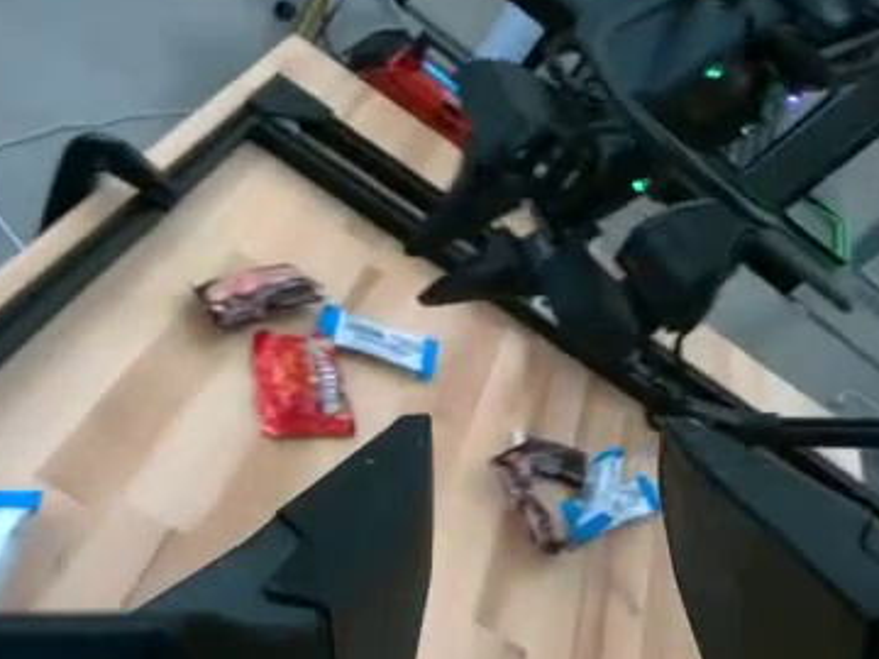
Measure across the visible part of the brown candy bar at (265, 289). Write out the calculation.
Real size ~ 7.3 cm
Edge pixels: (208, 309), (305, 277)
Size in the image = sqrt((305 - 208)**2 + (309 - 277)**2) = 102 px
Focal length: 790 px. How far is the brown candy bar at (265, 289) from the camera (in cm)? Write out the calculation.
Depth = focal length * real size / size in the image = 790 * 7.3 / 102 = 56.5 cm
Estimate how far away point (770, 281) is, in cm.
101.1
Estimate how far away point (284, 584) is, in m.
0.062
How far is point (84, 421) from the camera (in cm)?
44.3
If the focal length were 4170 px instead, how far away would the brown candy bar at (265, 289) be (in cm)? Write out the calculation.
Depth = focal length * real size / size in the image = 4170 * 7.3 / 102 = 298.4 cm
